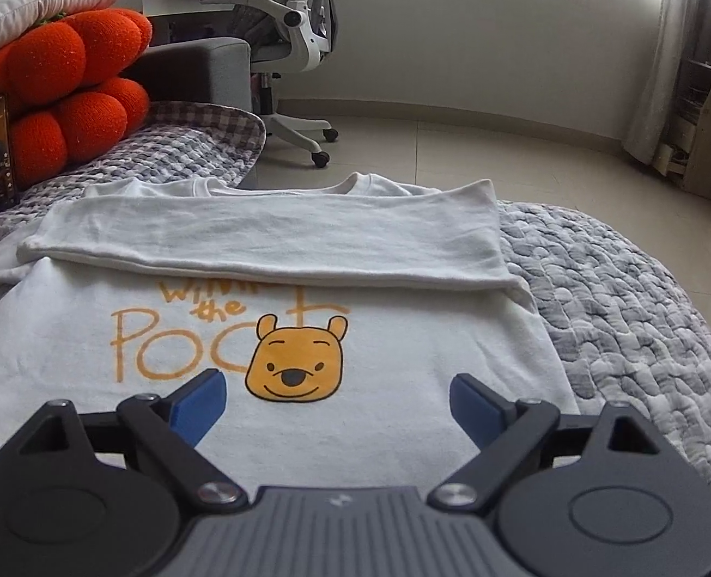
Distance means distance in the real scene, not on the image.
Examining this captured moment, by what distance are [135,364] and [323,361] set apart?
96 mm

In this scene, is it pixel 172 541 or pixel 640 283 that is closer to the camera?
pixel 172 541

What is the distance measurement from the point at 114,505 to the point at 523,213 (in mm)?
361

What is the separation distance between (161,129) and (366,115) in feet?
5.382

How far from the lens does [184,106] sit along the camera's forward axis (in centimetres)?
62.2

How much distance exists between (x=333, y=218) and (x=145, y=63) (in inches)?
23.34

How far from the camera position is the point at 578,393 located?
6.83 inches

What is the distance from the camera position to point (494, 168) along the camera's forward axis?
1523 millimetres

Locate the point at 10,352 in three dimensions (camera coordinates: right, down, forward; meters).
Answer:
(-0.203, 0.040, 0.172)

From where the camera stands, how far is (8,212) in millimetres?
359

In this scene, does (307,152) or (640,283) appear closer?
(640,283)

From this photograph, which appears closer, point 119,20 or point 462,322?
point 462,322

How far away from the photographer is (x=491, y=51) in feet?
5.681

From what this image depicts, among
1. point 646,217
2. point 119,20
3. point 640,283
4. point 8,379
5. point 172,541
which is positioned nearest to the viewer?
point 172,541

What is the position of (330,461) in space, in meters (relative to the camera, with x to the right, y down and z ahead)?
(-0.009, 0.068, 0.148)

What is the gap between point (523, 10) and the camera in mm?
1560

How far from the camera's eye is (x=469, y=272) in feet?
0.758

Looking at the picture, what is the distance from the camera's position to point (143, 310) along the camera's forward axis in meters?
0.212

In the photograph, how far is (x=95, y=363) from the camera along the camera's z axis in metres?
0.179

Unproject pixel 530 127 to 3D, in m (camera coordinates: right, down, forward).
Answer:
(0.958, -0.862, 1.926)

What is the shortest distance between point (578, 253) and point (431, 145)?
1.545 metres

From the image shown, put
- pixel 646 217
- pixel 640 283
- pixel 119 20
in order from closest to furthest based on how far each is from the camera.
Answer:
pixel 640 283 < pixel 119 20 < pixel 646 217

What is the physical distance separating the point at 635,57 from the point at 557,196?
47.52 inches
